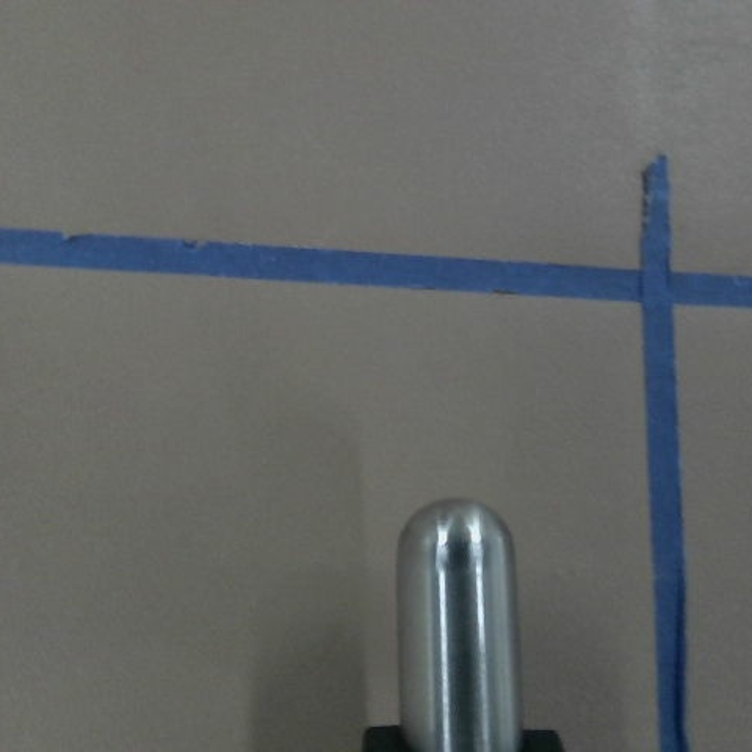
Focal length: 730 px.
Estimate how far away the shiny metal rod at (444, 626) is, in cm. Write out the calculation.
Actual size ≈ 2.3 cm
Edges: (400, 627), (516, 625)
Size in pixels = √((516 - 400)² + (627 - 625)²) = 116 px
Depth = focal length × actual size / size in pixels = 730 × 2.3 / 116 = 14.5 cm
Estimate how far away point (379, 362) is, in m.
0.199
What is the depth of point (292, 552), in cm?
18.8
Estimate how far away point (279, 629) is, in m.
0.185
